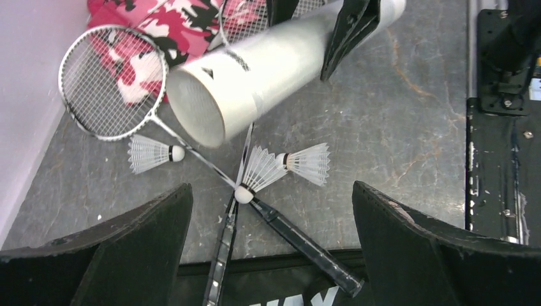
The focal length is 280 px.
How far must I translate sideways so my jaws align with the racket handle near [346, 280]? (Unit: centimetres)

right 9.5 centimetres

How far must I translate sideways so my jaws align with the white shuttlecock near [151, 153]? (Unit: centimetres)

left 18.9 centimetres

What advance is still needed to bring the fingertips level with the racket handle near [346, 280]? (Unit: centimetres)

roughly 1.8 centimetres

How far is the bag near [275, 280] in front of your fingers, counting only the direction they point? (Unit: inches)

roughly 1.0 inches

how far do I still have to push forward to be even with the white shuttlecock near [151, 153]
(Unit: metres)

roughly 0.193 metres

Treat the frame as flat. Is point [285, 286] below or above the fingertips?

below

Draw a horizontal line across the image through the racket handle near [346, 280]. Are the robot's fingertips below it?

no

